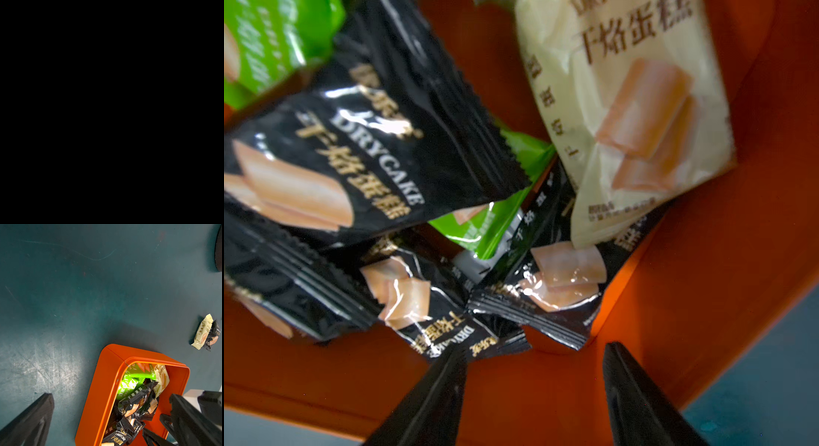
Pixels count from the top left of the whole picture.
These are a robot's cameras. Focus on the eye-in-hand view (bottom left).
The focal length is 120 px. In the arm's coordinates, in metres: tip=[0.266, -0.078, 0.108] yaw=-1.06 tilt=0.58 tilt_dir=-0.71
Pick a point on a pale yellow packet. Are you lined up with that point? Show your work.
Pale yellow packet: at (202, 332)
Spot straight below the gripper: (75, 353)
Offset right in the image ≈ 0.330 m
Offset up in the image ≈ -0.018 m (as if seen from straight overhead; perspective puts the point's pixel above the landing spot)
Image right, in the arm's axes = (cos(yaw), sin(yaw)) = (cos(-1.06), sin(-1.06)) = (0.489, -0.872)
Image up, in the arm's axes = (-sin(yaw), cos(yaw)) = (0.872, 0.489)
Move = offset right × image right + offset up × image up = 0.330 × (0.489, -0.872) + (-0.018) × (0.872, 0.489) = (0.146, -0.297) m
Goal = tip + move = (0.266, -0.078) + (0.146, -0.297) = (0.412, -0.375) m
Distance to move = √(0.146² + (-0.297)²) = 0.331 m
Lined up (within 0.02 m)? 0.331 ≥ 0.02, so no
